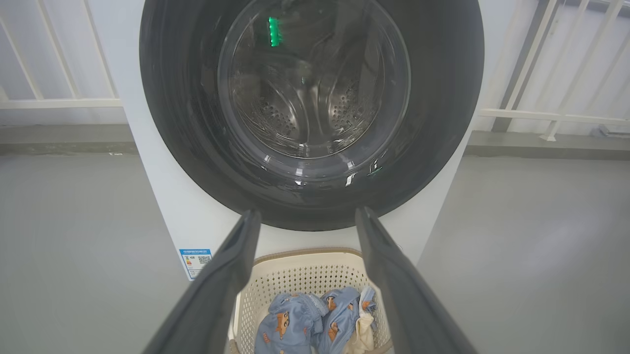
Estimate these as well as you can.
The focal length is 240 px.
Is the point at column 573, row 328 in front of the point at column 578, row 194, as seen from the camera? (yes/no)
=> Yes
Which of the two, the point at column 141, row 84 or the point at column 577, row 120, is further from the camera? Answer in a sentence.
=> When the point at column 141, row 84 and the point at column 577, row 120 are compared by camera distance, the farther is the point at column 577, row 120.
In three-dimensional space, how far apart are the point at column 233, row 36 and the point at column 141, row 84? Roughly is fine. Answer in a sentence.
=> distance from the point at column 233, row 36 to the point at column 141, row 84 is roughly 15 cm
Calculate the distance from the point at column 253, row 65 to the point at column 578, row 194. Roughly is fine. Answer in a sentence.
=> distance from the point at column 253, row 65 to the point at column 578, row 194 is roughly 138 cm
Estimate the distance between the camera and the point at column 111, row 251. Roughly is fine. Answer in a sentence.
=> The distance from the camera to the point at column 111, row 251 is 67 cm.
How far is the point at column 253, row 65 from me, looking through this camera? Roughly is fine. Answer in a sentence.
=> The distance from the camera to the point at column 253, row 65 comes out to 38 cm.
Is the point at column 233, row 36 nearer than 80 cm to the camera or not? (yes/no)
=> Yes
